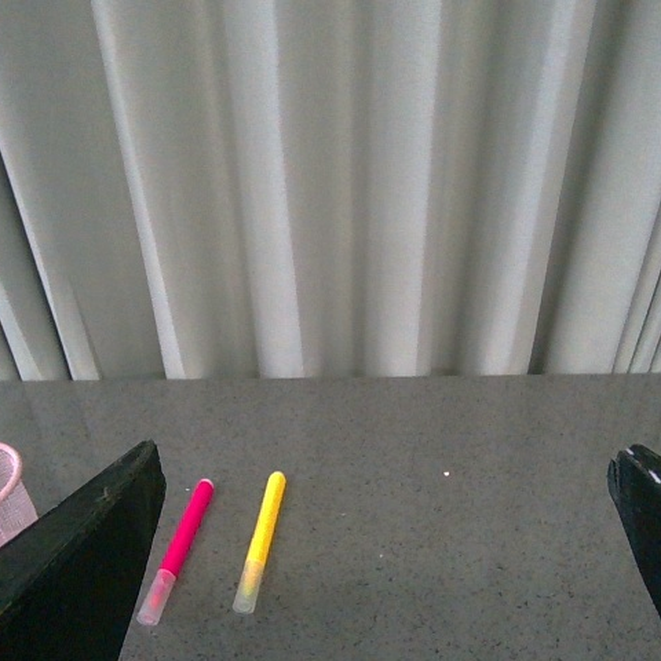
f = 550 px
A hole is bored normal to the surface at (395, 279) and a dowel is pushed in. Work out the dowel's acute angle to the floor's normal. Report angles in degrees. 86°.
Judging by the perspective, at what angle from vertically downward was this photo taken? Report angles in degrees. 63°.
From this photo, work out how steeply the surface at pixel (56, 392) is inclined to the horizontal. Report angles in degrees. 0°.
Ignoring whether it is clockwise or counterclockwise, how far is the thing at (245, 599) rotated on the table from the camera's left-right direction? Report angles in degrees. 82°.
